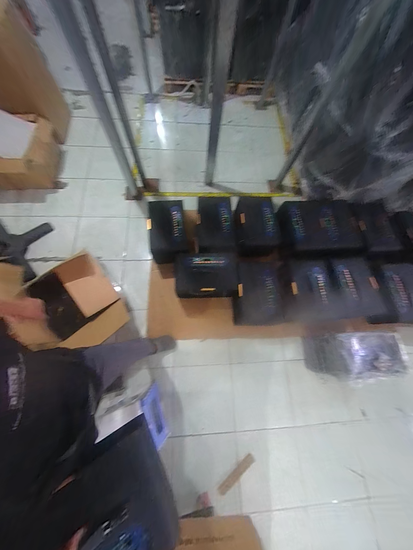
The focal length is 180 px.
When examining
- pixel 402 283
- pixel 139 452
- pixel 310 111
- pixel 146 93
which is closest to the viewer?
pixel 139 452

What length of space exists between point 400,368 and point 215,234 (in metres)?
1.351

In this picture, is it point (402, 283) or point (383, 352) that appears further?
point (402, 283)

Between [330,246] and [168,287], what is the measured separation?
1.211m

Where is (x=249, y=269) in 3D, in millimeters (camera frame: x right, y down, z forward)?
(278, -35, 1206)

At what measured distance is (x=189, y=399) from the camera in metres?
1.184

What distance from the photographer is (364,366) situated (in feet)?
3.328

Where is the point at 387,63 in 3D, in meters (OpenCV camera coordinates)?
(0.871, -1.021, 0.890)

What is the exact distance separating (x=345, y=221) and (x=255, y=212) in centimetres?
67.0

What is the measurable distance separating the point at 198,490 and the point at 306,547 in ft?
2.340

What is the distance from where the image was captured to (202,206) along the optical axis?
1.404m

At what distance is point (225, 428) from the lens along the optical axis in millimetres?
1166

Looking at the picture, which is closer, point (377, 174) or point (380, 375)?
point (380, 375)

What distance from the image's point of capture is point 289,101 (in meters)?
1.745

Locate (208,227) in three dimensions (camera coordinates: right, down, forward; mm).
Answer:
(15, -341, 1328)

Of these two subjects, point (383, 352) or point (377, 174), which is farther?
point (377, 174)

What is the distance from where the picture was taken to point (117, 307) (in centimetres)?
122.6

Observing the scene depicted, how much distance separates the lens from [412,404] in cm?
124.2

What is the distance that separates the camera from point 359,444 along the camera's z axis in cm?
118.0

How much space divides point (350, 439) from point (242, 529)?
2.728 feet

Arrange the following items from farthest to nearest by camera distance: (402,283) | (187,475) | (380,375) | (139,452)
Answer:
(402,283) > (187,475) > (380,375) > (139,452)

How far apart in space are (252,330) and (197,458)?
0.850 m

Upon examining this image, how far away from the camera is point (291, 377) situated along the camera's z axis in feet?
4.185
